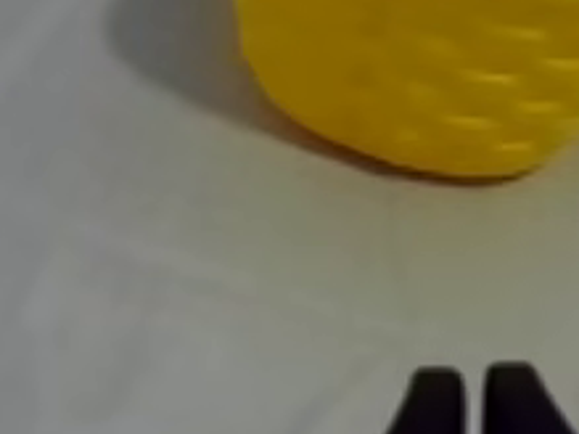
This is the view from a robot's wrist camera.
**Now find how far the spot at <104, 355> is from the spot at <384, 220>. I need it in millimeters.**
131

**Now find how far the spot at <493, 41> is from the spot at <292, 300>. I need it in millimeters.**
121

**Now find how far the spot at <202, 199> is from the spot at <186, 342>. I need it in millimeters.**
74

